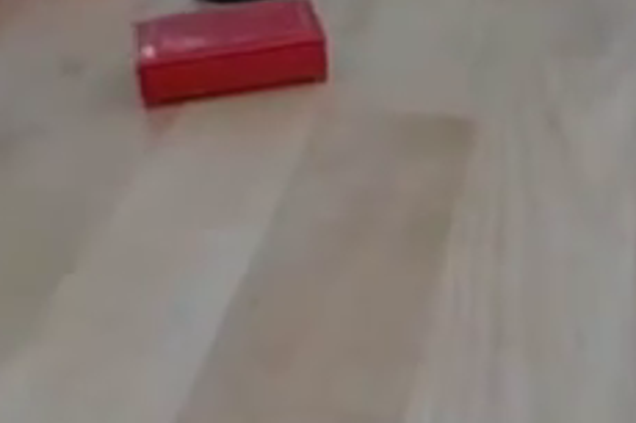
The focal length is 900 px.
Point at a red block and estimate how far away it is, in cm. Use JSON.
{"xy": [222, 51], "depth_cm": 28.5}
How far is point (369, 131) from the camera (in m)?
0.271
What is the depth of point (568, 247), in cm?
22.3
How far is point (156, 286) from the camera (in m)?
0.226
